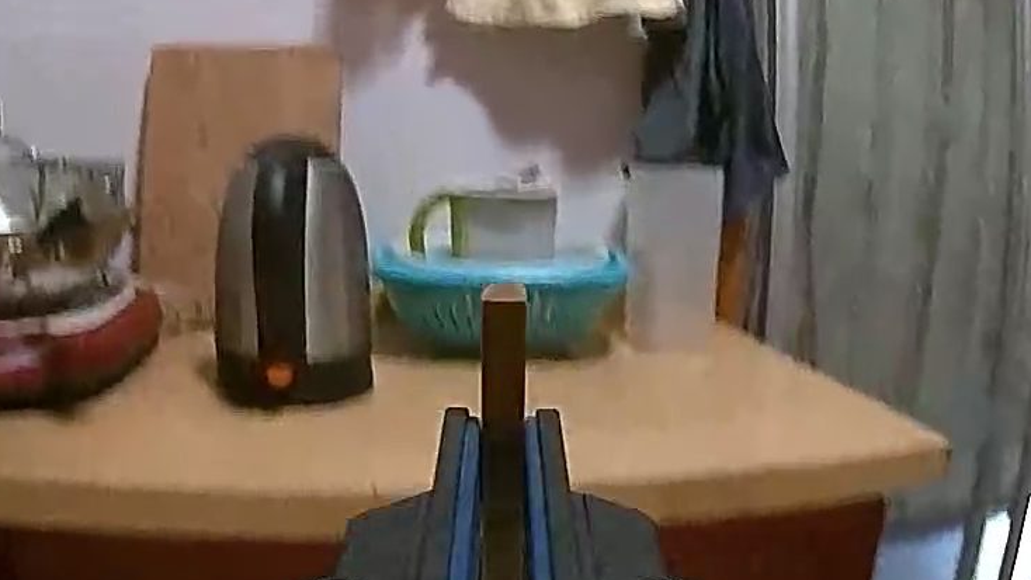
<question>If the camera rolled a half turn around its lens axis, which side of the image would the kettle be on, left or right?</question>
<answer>Right.</answer>
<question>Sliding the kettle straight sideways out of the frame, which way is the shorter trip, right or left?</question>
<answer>Left.</answer>
